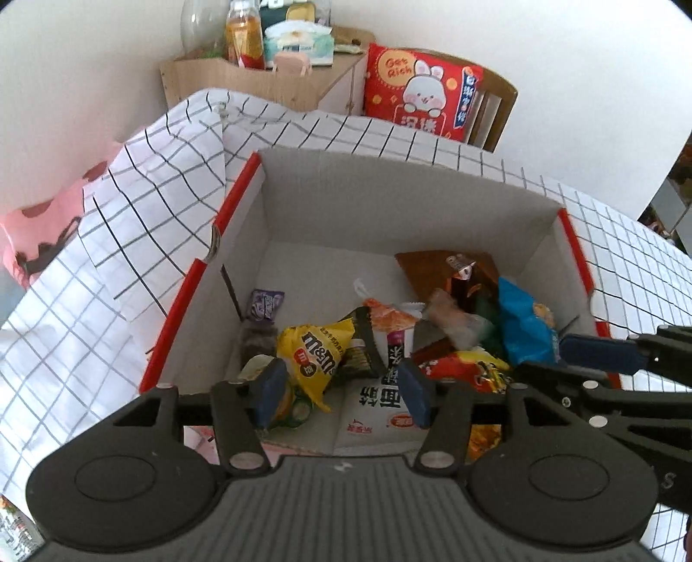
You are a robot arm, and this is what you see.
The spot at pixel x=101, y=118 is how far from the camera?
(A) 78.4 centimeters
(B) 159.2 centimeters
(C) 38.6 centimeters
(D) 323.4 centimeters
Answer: (C)
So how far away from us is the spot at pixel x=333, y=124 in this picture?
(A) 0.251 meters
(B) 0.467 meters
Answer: (B)
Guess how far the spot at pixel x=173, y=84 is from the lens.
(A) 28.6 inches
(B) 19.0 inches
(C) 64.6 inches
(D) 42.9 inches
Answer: (B)
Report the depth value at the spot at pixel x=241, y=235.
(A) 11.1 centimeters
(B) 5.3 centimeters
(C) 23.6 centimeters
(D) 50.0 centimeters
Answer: (C)
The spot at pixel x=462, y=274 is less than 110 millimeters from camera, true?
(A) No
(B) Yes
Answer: (A)
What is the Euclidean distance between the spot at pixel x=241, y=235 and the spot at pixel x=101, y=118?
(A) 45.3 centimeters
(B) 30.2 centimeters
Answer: (A)
